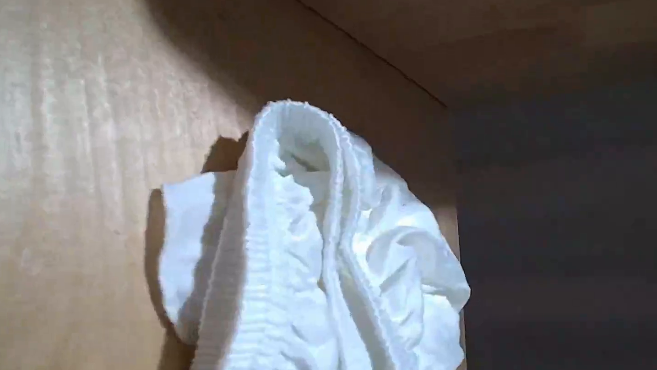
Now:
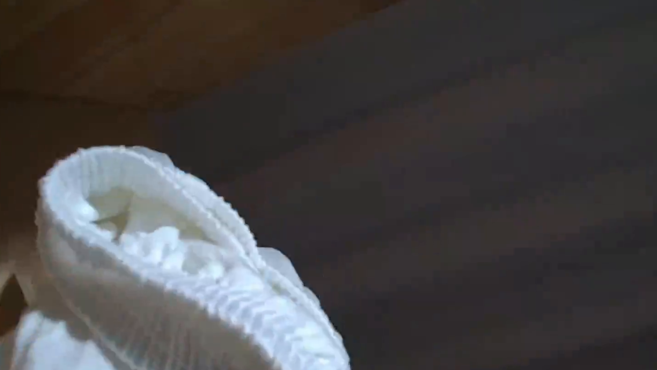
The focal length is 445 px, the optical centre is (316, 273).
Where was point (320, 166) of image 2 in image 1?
[518, 187]
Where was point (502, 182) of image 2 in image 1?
out of view
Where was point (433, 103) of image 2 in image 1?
[646, 157]
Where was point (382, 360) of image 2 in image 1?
out of view
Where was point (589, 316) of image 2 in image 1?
out of view
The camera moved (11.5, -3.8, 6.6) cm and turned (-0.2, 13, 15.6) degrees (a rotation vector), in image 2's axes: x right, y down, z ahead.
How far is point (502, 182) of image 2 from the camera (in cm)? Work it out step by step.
Match in image 1: out of view, so can't triangulate
Depth ≈ 67.1 cm
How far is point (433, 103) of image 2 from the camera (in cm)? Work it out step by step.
Match in image 1: (646, 157)
Lens distortion: too large to triangulate
Depth ≈ 65.8 cm
